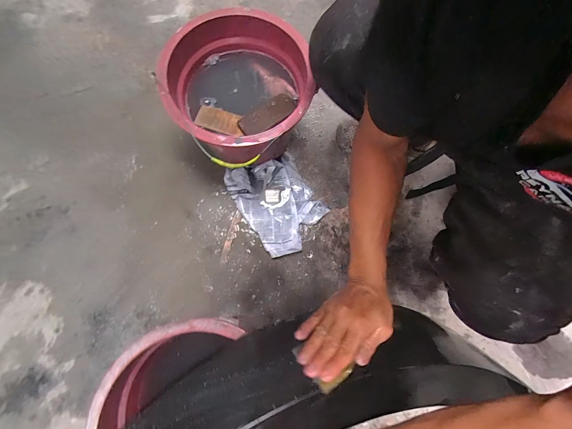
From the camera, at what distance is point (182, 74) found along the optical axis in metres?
0.54

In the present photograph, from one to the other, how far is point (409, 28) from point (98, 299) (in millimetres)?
750

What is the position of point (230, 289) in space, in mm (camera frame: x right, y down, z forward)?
(-127, 172, 590)

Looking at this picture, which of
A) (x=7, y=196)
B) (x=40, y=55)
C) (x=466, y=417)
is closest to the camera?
(x=466, y=417)

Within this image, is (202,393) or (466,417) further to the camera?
(202,393)

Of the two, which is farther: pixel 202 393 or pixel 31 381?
pixel 31 381

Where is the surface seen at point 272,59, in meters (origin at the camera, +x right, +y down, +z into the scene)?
(-0.028, -0.328, 0.546)

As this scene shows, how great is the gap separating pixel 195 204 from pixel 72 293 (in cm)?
33.8

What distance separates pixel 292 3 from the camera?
779mm

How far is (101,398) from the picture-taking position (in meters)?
0.36

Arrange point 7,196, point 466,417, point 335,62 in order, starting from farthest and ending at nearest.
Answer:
point 7,196 > point 335,62 > point 466,417

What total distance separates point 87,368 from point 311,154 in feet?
2.31

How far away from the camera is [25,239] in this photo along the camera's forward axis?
0.61 m

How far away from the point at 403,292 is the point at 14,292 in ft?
2.95

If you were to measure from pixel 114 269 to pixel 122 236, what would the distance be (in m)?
0.08

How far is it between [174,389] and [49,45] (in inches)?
38.40

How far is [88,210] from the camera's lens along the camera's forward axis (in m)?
0.63

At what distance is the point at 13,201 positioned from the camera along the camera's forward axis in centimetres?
63.0

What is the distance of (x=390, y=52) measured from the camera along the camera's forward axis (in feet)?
1.01

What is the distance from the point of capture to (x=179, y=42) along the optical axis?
1.639 ft

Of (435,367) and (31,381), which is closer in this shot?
(435,367)

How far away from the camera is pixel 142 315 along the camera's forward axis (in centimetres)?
57.5

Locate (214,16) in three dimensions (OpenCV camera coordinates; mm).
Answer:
(-136, -376, 488)
